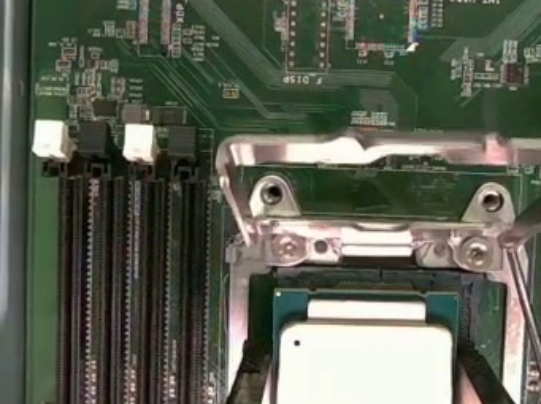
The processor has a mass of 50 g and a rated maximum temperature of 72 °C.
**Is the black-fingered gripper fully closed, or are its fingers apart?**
It is open, with its fingers apart on either side of the processor.

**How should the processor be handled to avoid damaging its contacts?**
Hold it gently by its edges

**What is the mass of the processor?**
50 g

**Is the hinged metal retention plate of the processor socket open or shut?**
The retention plate is open, swung up away from the socket.

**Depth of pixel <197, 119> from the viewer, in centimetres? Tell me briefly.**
In camera coordinates, pixel <197, 119> has a depth of 16.3 cm.

